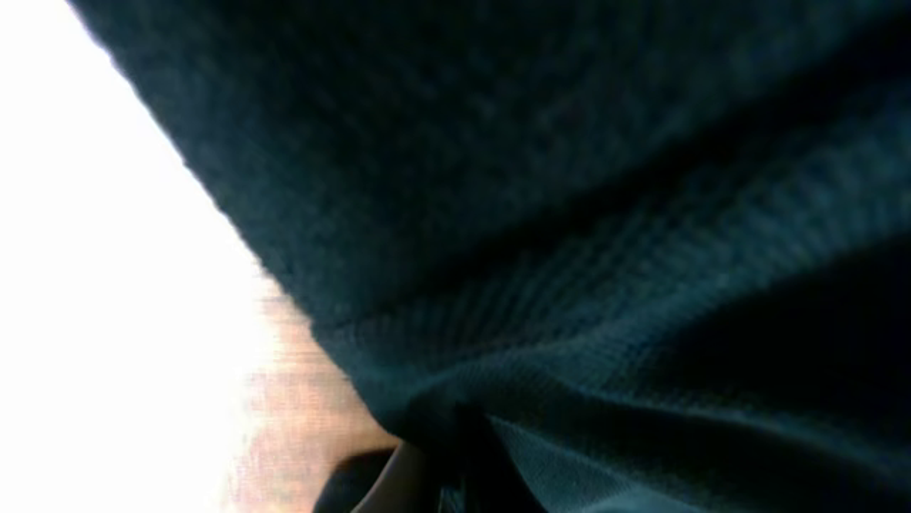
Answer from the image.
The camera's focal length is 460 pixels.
the dark green corduroy garment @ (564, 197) L/R of the fingertips: right
wrist cam up-down from the gripper axis to the dark green corduroy garment: 48 millimetres up
